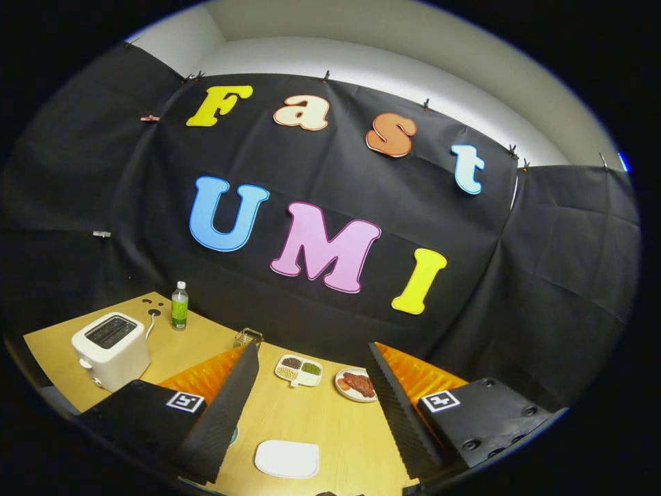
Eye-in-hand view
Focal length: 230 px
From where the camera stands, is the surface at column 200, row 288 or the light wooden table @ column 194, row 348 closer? the light wooden table @ column 194, row 348
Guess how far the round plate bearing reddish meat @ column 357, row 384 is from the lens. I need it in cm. ~60.2 cm
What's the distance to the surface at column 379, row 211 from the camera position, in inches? ~31.3 in
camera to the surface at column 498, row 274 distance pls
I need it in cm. ~78.9 cm
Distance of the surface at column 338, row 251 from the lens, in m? ~0.799 m
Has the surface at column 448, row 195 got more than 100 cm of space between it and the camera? no
